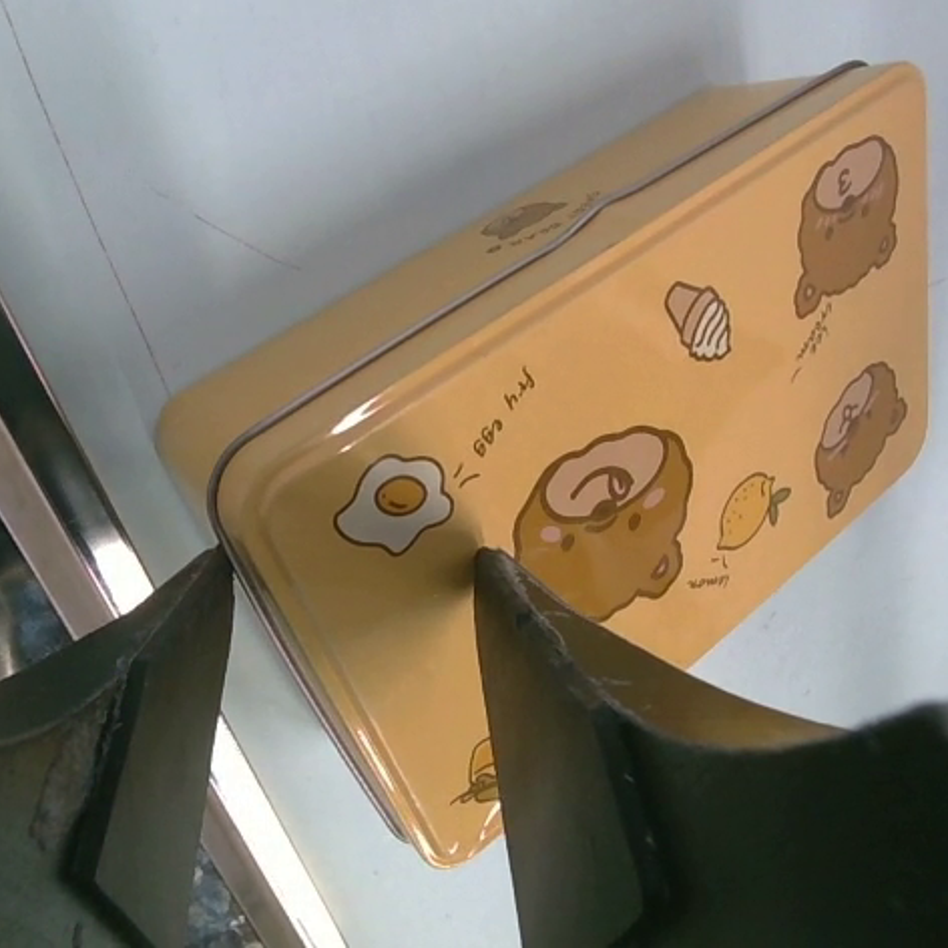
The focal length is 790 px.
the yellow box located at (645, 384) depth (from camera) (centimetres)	15.9
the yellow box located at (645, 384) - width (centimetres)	11.9
